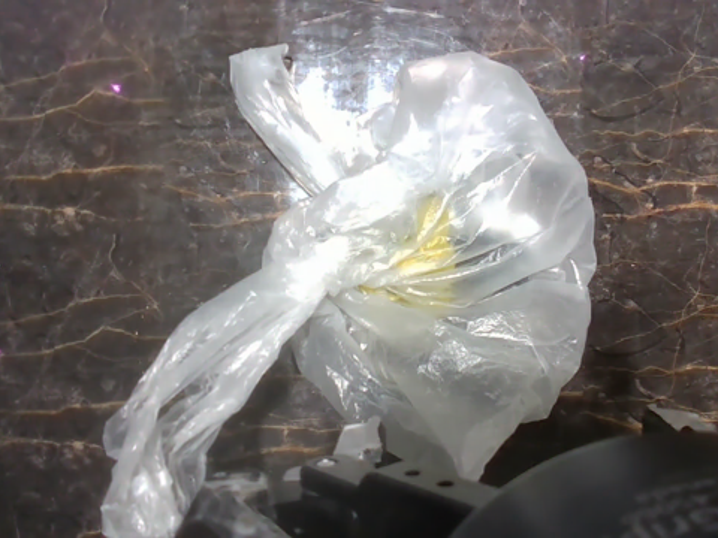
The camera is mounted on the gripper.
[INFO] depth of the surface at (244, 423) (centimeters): 43
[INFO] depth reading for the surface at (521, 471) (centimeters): 42
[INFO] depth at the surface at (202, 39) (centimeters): 43
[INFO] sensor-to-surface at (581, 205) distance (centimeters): 36
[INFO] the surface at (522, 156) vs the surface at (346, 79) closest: surface at (522, 156)
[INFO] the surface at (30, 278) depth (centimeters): 44
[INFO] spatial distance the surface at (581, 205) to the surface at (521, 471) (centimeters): 18
